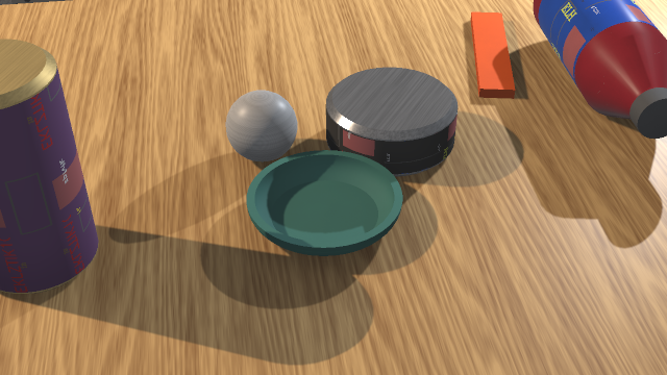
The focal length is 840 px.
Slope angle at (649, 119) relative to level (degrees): 90°
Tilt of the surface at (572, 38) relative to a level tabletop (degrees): 69°
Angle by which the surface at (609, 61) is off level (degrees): 57°
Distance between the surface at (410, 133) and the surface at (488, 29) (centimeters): 20.2cm
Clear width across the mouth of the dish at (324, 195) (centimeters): 8.2cm
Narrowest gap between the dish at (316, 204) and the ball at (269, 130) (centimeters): 0.7cm
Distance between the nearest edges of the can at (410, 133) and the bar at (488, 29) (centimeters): 4.4cm
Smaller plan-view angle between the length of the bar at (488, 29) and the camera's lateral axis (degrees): 85°
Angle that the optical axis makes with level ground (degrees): 38°
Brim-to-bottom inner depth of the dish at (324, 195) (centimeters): 1.3cm
